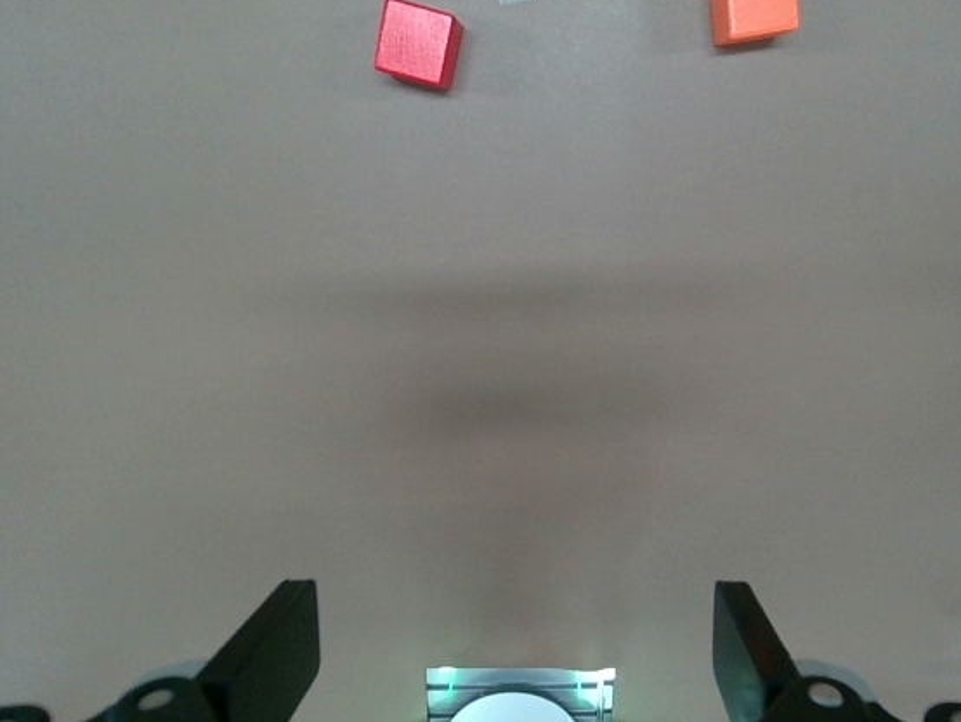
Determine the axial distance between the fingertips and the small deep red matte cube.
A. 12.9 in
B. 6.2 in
A
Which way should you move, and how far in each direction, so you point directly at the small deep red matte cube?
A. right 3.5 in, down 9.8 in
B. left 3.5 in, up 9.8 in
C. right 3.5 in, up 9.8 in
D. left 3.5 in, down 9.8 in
B
